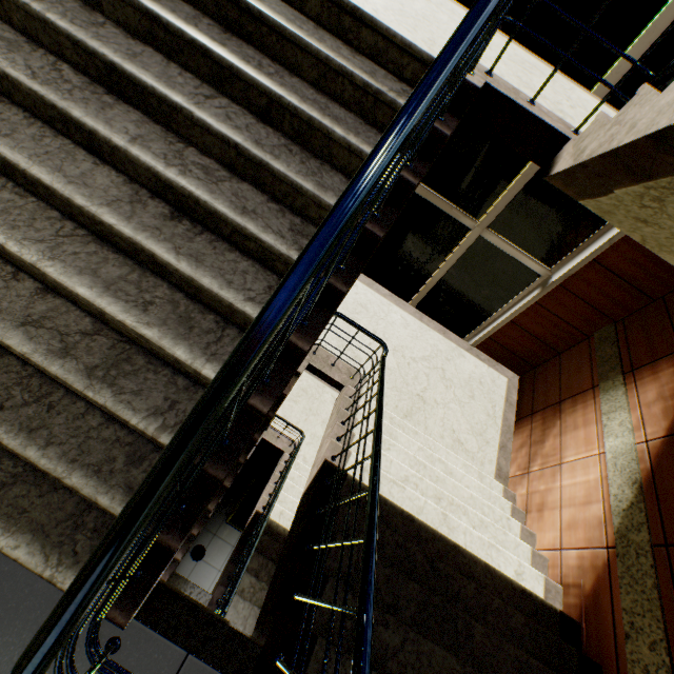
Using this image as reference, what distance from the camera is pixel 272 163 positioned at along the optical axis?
1667mm

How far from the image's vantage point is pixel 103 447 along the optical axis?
1539 mm

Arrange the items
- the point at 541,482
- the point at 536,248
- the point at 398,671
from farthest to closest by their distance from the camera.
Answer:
the point at 536,248, the point at 541,482, the point at 398,671

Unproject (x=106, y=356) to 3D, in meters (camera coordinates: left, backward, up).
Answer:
(1.08, -1.58, -0.09)

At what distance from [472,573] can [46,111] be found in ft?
14.0

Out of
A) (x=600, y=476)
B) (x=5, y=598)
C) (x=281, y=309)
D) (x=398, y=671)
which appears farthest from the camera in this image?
(x=600, y=476)

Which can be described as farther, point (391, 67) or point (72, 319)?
point (391, 67)

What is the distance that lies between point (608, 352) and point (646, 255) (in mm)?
1270

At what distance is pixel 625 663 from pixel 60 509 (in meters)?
3.99

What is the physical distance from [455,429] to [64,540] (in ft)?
15.0

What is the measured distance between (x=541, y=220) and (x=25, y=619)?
225 inches

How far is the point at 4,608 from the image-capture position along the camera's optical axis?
4.64 feet

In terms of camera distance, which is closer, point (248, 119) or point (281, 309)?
point (281, 309)

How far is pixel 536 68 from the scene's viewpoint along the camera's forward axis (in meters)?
2.90

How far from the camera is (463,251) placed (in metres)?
5.10

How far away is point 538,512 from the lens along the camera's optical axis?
13.3ft

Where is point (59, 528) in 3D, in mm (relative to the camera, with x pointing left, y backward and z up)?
(1213, -1473, -835)

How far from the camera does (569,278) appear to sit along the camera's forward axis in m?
4.61

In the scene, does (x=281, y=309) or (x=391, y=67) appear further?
(x=391, y=67)

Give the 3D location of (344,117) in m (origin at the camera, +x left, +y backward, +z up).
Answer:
(-0.04, -1.84, 1.20)

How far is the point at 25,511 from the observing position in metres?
1.46

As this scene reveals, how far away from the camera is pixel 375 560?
1396 millimetres

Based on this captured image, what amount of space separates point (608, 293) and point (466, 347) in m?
2.14
